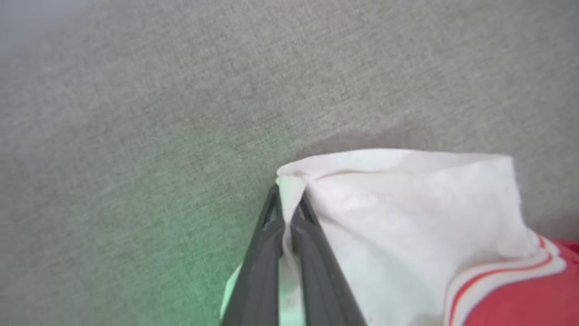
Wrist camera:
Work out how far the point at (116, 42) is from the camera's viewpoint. 10.5 cm
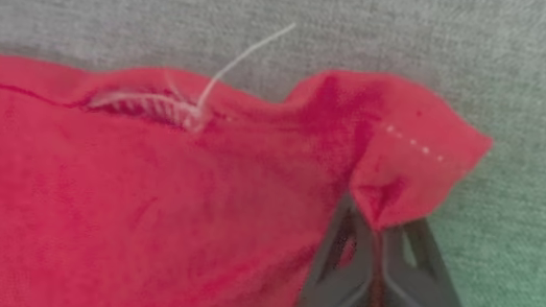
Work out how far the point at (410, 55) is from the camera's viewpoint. 10.0 cm
